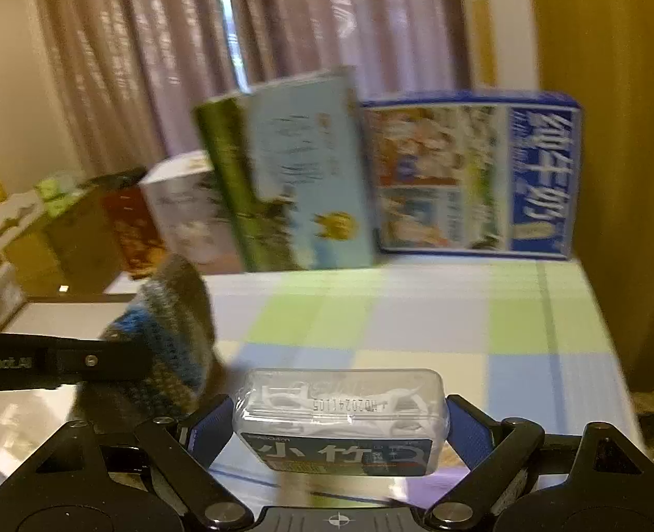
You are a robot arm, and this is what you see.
Judging by depth only, is the spot at pixel column 229, row 309 nearer to the viewer than the spot at pixel column 521, row 100? Answer: no
Need to know how much deeper the spot at pixel column 449, row 46 is than the spot at pixel column 543, row 173. Answer in centimeters. Answer: The spot at pixel column 449, row 46 sits 68.9 cm further back.
What's the depth of the spot at pixel column 483, row 369 in this frame in centimeters? Answer: Roughly 36.5 cm from the viewpoint.
